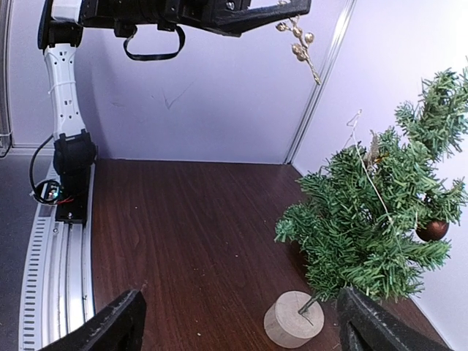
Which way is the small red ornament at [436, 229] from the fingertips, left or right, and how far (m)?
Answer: Right by 0.219 m
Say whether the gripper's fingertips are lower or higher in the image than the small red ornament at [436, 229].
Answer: Lower
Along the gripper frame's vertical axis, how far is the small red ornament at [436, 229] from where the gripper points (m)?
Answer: Down by 0.054 m
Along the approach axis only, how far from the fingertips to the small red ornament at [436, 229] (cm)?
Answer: 10.5 cm
